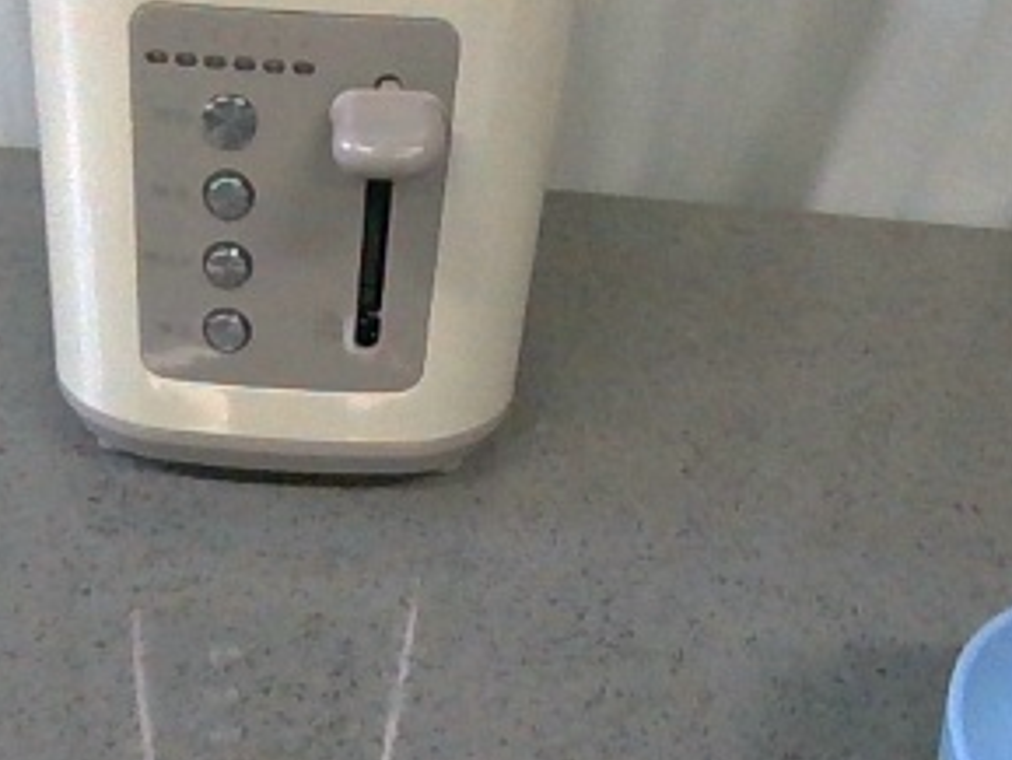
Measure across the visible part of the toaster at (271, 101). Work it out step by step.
Real size ≈ 14.6 cm
Edges: (40, 101), (555, 101)
Apparent size = 555 − 40 = 515 px
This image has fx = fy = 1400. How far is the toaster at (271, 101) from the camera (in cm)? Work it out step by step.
Depth = focal length × real size / apparent size = 1400 × 14.6 / 515 = 39.7 cm
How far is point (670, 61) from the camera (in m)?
0.614
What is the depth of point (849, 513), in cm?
49.4
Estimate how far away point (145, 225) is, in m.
0.408
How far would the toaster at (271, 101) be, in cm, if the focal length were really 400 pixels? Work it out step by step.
Depth = focal length × real size / apparent size = 400 × 14.6 / 515 = 11.3 cm
